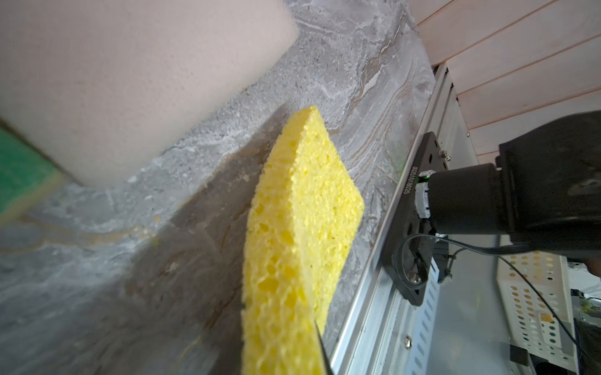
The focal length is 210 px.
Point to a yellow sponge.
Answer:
(299, 210)

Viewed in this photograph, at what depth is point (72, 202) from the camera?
0.221ft

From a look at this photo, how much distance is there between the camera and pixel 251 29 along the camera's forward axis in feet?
0.285

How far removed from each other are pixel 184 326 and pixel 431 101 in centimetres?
38.2

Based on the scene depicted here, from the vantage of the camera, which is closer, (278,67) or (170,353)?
(170,353)

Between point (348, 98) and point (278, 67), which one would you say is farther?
point (348, 98)

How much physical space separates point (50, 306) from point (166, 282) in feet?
0.097

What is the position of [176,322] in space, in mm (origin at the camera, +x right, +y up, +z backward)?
(-46, -47, -82)

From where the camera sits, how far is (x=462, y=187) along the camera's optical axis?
0.642ft

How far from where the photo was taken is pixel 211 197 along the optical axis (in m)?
0.095

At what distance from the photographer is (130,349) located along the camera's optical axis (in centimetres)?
7.2

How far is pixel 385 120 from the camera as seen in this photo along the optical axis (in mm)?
213

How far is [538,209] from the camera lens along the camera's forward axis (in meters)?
0.155

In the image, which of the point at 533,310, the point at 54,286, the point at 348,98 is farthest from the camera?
the point at 533,310

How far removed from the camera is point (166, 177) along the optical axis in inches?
3.34

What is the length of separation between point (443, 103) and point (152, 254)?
43.6cm

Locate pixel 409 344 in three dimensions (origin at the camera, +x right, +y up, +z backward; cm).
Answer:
(10.2, -12.7, -18.6)

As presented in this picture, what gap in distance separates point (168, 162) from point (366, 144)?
6.02 inches
